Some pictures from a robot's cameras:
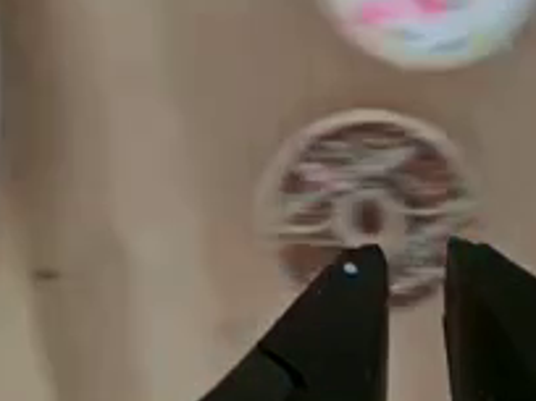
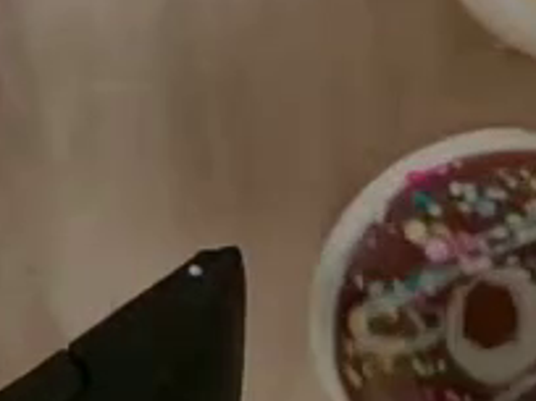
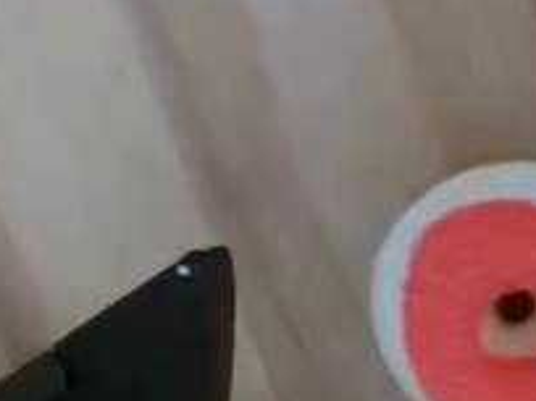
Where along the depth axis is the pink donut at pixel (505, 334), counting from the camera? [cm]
15 centimeters
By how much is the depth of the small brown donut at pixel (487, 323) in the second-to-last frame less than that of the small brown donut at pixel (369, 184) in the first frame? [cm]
10 centimeters
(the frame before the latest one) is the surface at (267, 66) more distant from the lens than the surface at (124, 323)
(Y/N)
Y
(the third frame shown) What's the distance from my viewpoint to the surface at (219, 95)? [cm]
16 centimeters
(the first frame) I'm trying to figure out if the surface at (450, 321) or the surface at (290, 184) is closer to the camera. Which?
the surface at (450, 321)
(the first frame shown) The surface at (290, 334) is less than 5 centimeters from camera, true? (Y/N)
N
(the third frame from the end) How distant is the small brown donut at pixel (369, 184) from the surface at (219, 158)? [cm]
4 centimeters
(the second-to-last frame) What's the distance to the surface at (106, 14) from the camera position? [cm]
12 centimeters
